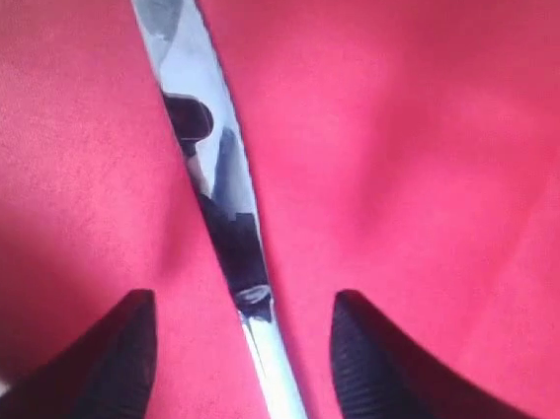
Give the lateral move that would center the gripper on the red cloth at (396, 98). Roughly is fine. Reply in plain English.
The lateral shift required before the jaws line up with the red cloth at (396, 98) is 0.04 m to the right.
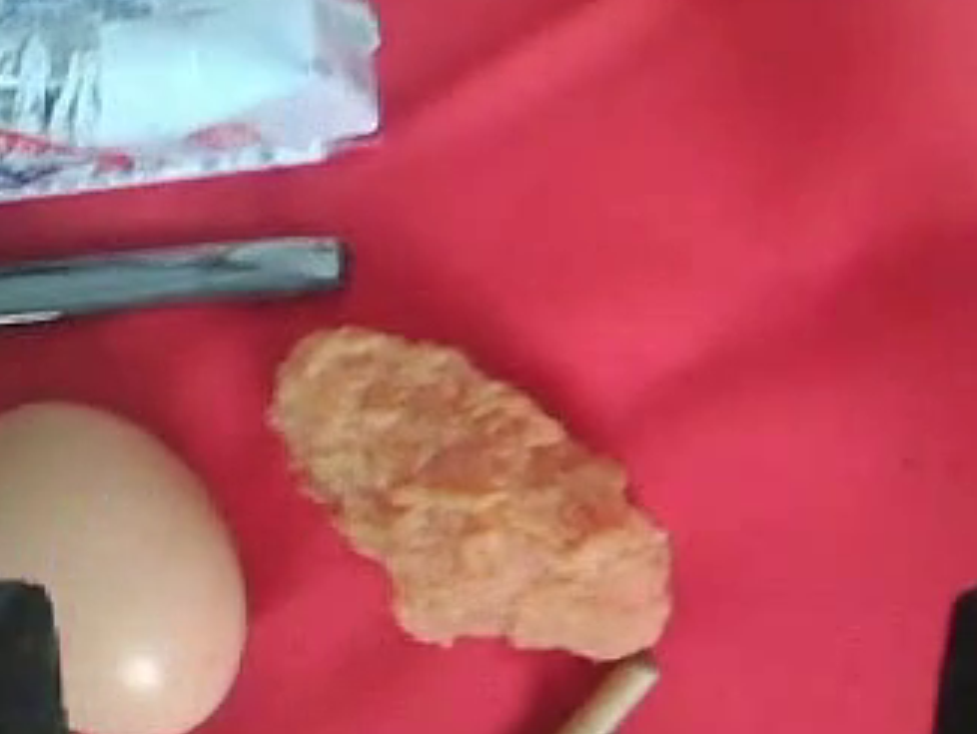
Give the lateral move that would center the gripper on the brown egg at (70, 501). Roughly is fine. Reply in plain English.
The lateral shift required before the jaws line up with the brown egg at (70, 501) is 0.07 m to the left.
